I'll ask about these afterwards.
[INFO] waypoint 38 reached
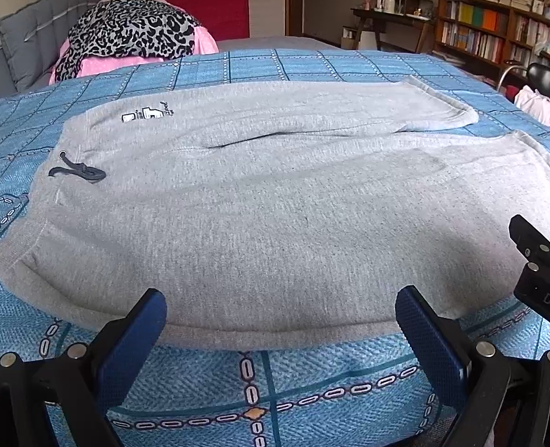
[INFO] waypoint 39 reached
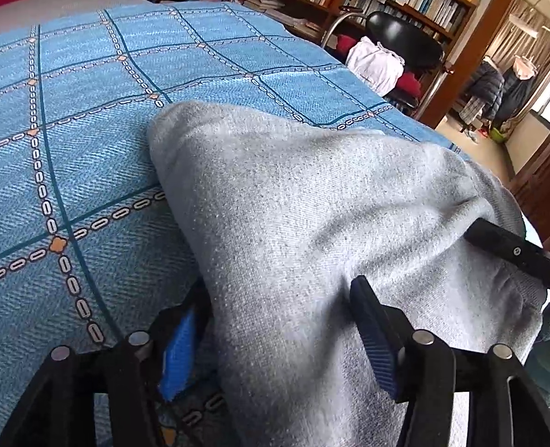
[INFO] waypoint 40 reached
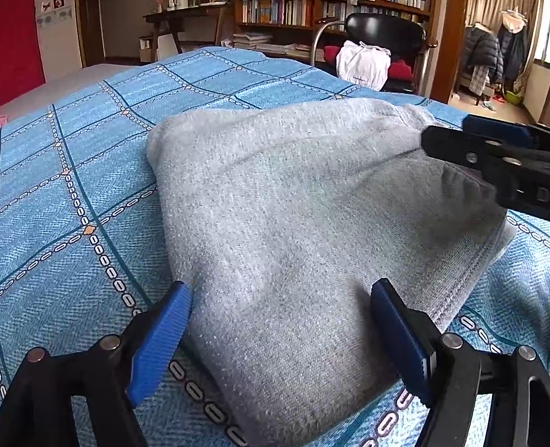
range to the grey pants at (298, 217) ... 5.6 inches
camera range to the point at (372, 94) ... 16.0 inches
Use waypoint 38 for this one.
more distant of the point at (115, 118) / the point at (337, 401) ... the point at (115, 118)
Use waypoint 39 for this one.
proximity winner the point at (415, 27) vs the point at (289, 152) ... the point at (289, 152)
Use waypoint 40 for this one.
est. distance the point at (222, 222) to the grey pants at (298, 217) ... 1.5 inches
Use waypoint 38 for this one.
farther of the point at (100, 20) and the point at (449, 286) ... the point at (100, 20)
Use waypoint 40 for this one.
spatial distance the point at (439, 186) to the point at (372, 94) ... 12.0 inches
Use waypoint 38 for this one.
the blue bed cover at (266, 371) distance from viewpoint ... 5.6 inches
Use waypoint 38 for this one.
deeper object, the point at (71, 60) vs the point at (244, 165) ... the point at (71, 60)
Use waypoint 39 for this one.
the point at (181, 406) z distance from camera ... 4.3 inches
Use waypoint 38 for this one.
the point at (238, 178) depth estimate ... 10.6 inches
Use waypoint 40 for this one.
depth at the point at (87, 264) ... 7.2 inches
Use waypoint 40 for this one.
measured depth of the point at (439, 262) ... 4.9 inches
